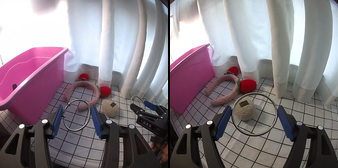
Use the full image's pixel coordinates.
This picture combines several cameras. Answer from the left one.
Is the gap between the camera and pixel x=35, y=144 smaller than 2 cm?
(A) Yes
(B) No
B
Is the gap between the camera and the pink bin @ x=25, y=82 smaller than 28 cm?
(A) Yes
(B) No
A
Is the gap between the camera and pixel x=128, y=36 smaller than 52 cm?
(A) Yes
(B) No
A
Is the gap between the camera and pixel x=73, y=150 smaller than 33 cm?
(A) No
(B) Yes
B
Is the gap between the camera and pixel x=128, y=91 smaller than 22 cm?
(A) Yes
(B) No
B
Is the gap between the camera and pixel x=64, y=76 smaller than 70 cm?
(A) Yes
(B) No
A
